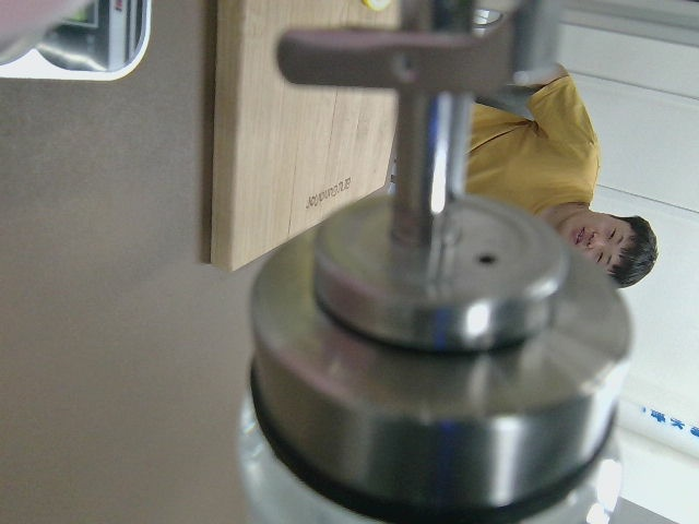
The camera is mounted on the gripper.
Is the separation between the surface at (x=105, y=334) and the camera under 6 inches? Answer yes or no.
no

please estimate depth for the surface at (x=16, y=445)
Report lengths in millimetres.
232

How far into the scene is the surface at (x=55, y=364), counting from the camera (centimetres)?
23.7

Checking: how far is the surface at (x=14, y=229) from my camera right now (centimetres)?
19.7

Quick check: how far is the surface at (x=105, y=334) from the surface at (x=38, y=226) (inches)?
3.0

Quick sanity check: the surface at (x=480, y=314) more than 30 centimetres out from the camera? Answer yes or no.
no

